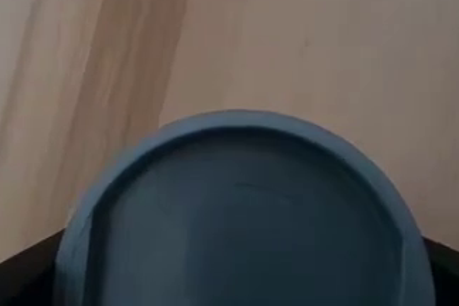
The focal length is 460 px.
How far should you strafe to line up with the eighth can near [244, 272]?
Looks like 0.003 meters to the left.
